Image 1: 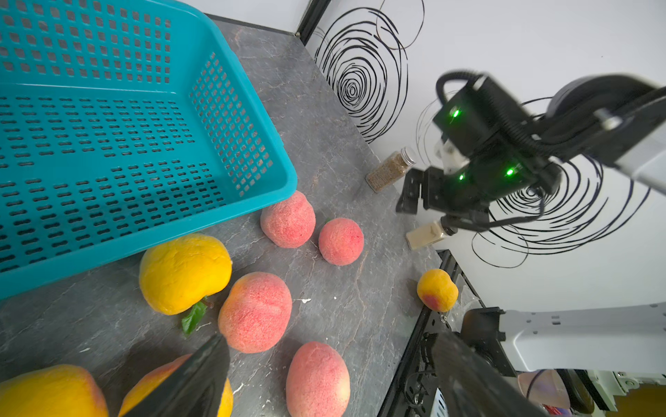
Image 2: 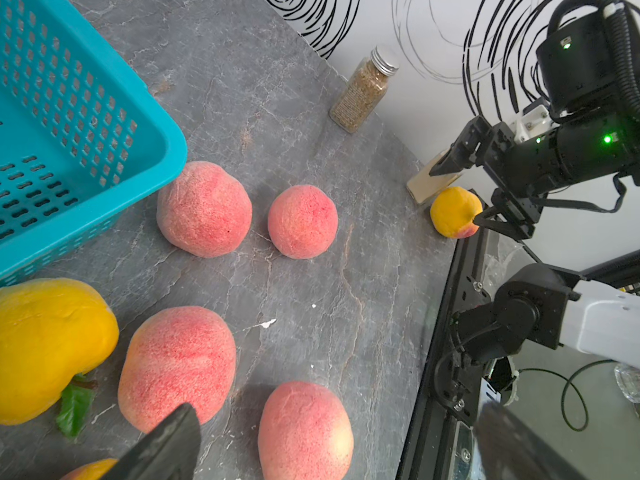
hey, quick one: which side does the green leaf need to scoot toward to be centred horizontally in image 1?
right
